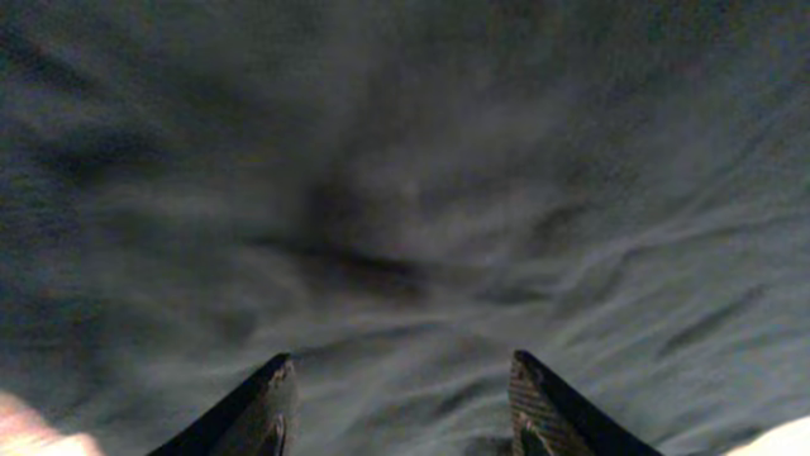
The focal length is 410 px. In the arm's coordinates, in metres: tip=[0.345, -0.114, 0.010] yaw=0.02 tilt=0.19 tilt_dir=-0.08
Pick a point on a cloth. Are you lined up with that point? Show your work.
Cloth: at (395, 189)
Spot straight below the gripper: (389, 313)
Offset right in the picture ≈ 0.002 m
Offset up in the picture ≈ 0.037 m
Picture right, in the arm's axes = (cos(yaw), sin(yaw)) = (cos(0.02), sin(0.02)) = (1.000, 0.020)
Picture up, in the arm's axes = (-sin(yaw), cos(yaw)) = (-0.020, 1.000)
Move = offset right × picture right + offset up × picture up = 0.002 × (1.000, 0.020) + 0.037 × (-0.020, 1.000) = (0.001, 0.037) m
Goal = tip + move = (0.345, -0.114) + (0.001, 0.037) = (0.346, -0.077) m
Distance to move = √(0.001² + 0.037²) = 0.037 m
Lined up (within 0.02 m)? 0.037 ≥ 0.02, so no
